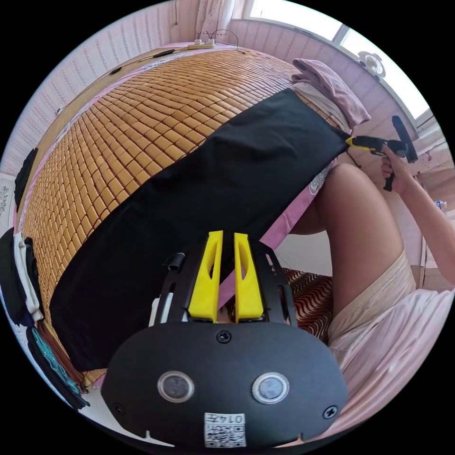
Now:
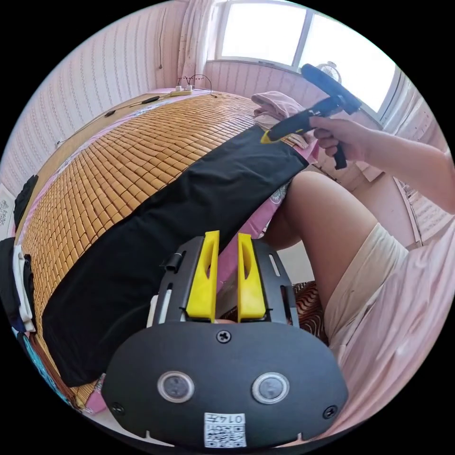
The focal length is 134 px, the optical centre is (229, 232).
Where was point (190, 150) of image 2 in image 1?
[216, 109]
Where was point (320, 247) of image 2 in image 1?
[348, 255]
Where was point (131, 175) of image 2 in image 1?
[140, 139]
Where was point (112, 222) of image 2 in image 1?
[117, 203]
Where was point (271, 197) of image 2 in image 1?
[310, 186]
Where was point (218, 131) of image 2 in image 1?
[251, 91]
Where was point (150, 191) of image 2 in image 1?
[164, 162]
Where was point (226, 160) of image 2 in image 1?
[262, 129]
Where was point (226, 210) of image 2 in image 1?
[260, 197]
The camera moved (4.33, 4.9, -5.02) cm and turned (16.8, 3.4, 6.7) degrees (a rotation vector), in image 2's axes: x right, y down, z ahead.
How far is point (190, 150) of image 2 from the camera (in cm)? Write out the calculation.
Match in image 1: (216, 109)
Lens distortion: too large to triangulate
Depth by eye ≈ 37.2 cm
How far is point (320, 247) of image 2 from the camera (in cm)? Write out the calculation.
Match in image 1: (348, 255)
Lens distortion: too large to triangulate
Depth by eye ≈ 26.5 cm
